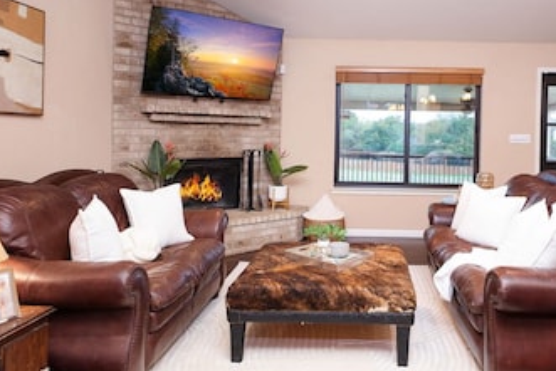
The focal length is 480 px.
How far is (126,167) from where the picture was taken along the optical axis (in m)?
4.98

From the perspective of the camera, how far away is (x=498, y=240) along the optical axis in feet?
11.3

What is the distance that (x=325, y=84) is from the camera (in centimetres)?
599

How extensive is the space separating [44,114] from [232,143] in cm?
224

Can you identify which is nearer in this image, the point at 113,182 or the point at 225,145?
the point at 113,182

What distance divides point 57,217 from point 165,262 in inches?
25.7

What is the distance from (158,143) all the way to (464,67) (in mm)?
3687

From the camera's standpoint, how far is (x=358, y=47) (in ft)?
19.2

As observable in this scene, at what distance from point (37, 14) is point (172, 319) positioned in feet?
7.96

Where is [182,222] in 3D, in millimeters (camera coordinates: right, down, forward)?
(-675, 258, 3809)

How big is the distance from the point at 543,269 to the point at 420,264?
258cm

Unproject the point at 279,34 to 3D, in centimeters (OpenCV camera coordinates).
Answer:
(4, -179, 562)

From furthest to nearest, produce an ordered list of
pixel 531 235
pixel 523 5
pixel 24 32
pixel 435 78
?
pixel 435 78 → pixel 523 5 → pixel 24 32 → pixel 531 235

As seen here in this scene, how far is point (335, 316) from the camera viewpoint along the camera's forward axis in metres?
2.66

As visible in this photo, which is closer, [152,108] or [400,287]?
[400,287]

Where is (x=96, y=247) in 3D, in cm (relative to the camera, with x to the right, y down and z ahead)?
(-97, 33, 295)

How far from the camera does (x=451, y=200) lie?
15.1 ft

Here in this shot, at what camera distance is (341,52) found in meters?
5.90

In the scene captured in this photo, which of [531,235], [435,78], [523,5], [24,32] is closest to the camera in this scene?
[531,235]

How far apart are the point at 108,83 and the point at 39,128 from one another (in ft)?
3.35

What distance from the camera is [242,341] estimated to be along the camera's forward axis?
284 cm

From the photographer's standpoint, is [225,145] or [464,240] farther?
[225,145]

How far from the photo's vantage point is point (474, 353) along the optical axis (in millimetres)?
2606
